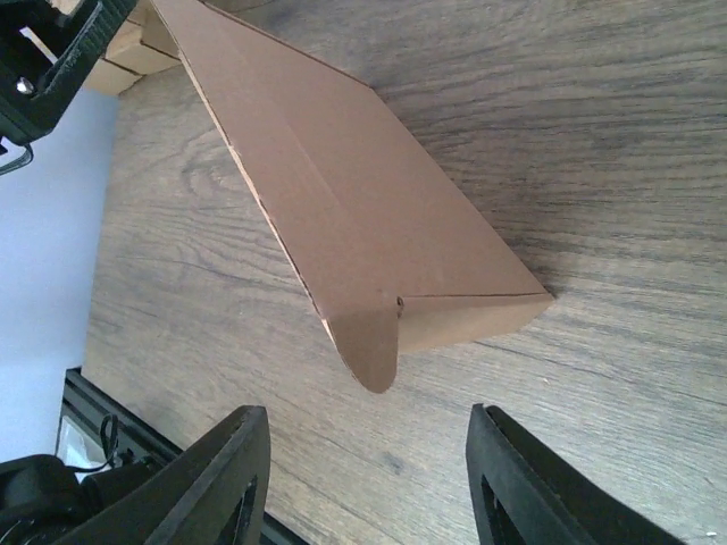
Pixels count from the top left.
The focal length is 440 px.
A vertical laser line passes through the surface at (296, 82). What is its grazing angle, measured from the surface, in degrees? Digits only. 5
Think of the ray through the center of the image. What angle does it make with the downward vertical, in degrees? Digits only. 39
